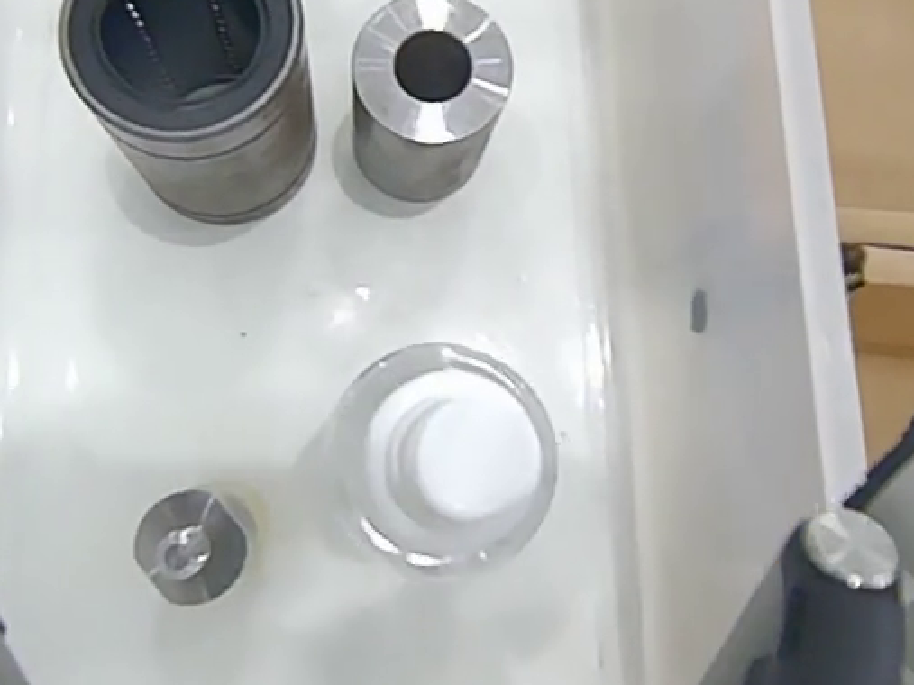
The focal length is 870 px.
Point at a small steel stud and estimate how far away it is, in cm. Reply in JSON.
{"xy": [188, 538], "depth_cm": 18.6}
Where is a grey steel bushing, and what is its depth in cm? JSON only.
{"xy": [433, 89], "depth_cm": 21.4}
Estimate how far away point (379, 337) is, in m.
0.244
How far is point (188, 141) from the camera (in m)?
0.180
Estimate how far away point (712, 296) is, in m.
0.190
